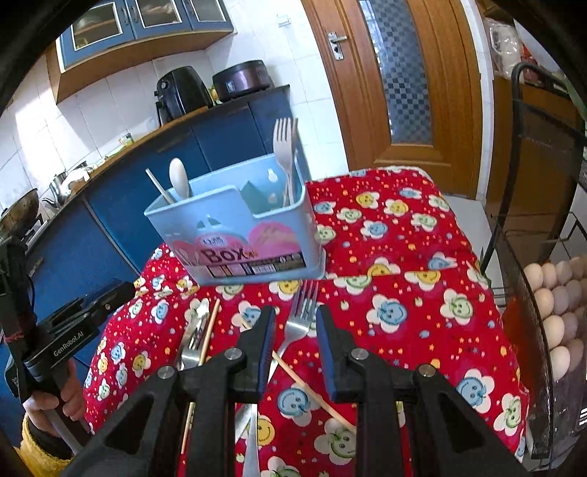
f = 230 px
### Please tell me the depth of the surface at (464, 216) as seen from the camera. Answer in inches.
39.5 inches.

### Which lies at a shorter distance from the camera: the surface at (367, 108) or the surface at (314, 350)?
The surface at (314, 350).

### Roughly how far is the surface at (464, 216) from the surface at (367, 108) in the actual scene? Answer in inches.
32.4 inches.

### What is the distance between the camera and the surface at (400, 180)? Answer in inches.
14.0 inches.

### How far back from the lens is the surface at (163, 286)? Answer in inches.
13.7 inches.

